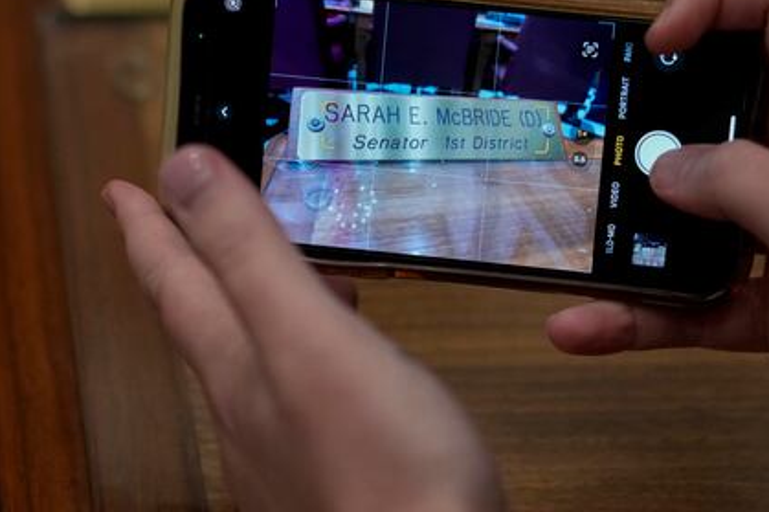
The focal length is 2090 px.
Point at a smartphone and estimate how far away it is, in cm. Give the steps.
Location: (463, 125)
Opposite edges: (171, 59), (749, 241)
Span in the image = sqrt((749 - 171)**2 + (241 - 59)**2) = 606 px
True span ~ 16.1 cm
Depth = focal length * true span / span in the image = 2090 * 16.1 / 606 = 55.5 cm
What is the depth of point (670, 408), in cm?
59.0
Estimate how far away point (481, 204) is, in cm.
55.9
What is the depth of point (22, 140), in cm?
65.3
